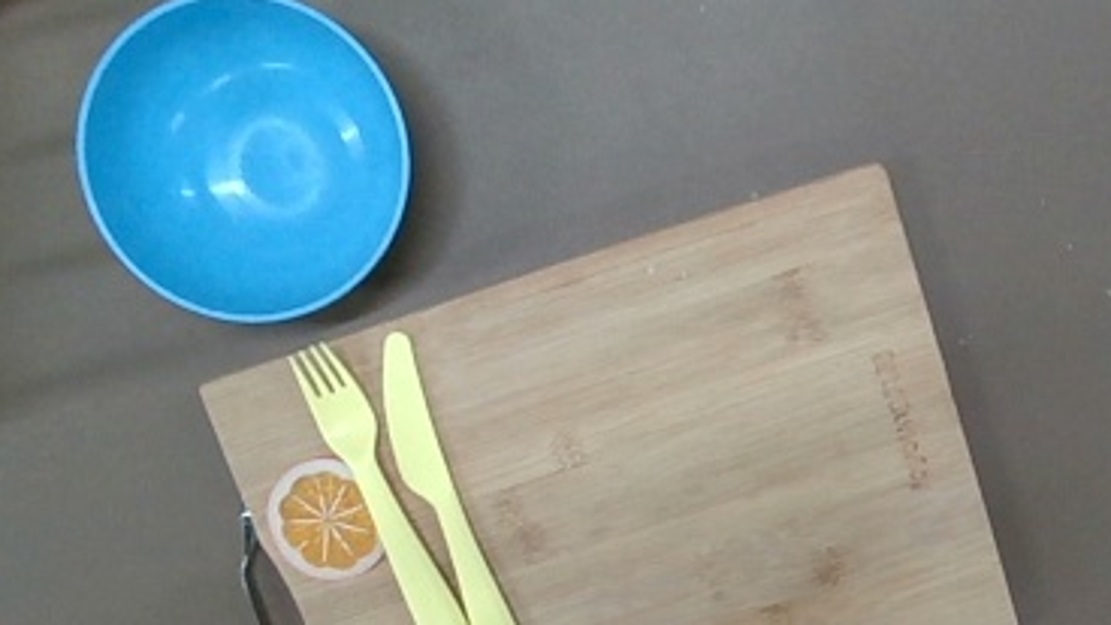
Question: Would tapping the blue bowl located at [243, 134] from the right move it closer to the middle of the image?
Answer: no

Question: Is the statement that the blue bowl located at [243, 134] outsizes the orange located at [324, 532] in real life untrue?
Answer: no

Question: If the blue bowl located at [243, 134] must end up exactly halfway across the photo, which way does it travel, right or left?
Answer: right

